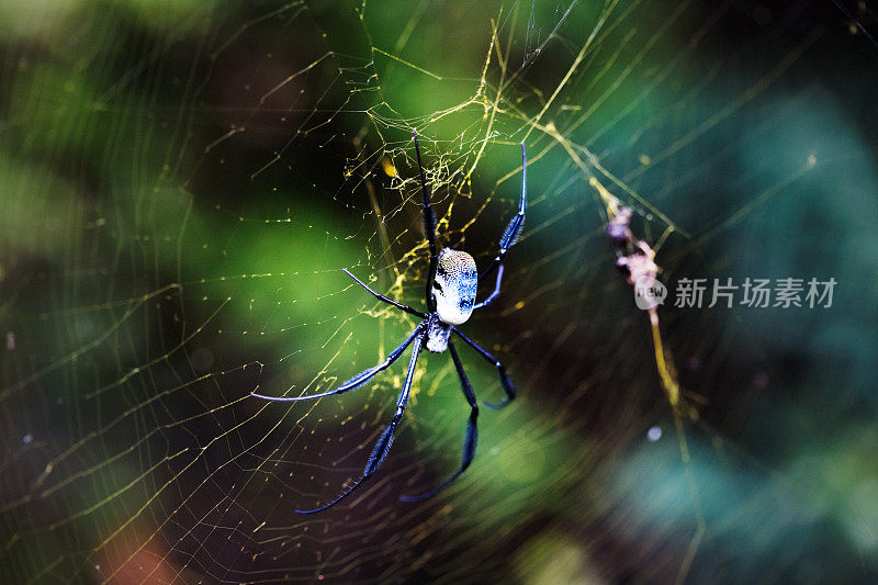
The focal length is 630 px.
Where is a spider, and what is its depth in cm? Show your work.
Pixel: (436, 332)
Edge pixels: (324, 509), (521, 144)
Size in pixels = √((521 - 324)² + (509 - 144)²) = 415 px
Actual size ≈ 10.2 cm
Depth = focal length · actual size / size in pixels = 630 · 10.2 / 415 = 15.5 cm
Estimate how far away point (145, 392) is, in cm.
18.0
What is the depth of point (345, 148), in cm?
15.4
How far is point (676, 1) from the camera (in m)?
0.24
